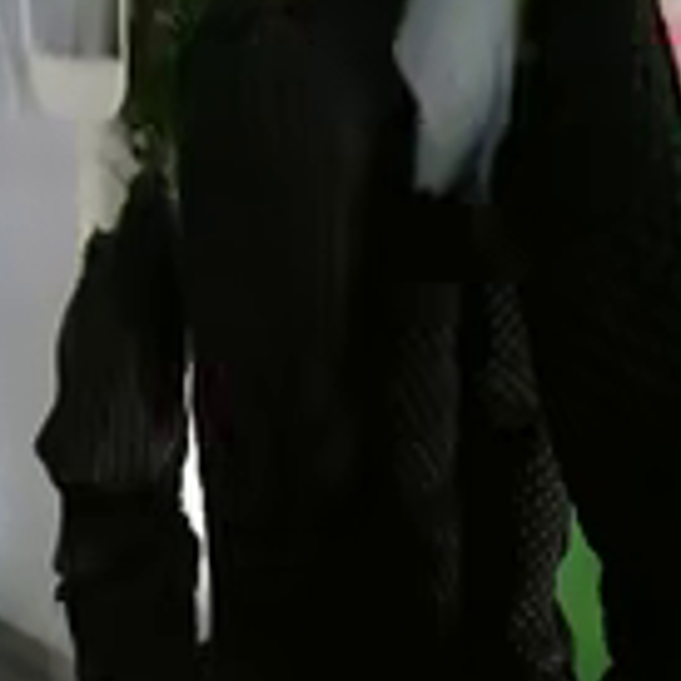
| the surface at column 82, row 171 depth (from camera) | 256cm |
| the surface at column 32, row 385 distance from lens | 276cm |
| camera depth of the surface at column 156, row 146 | 265cm |
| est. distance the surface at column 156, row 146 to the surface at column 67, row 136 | 40cm |
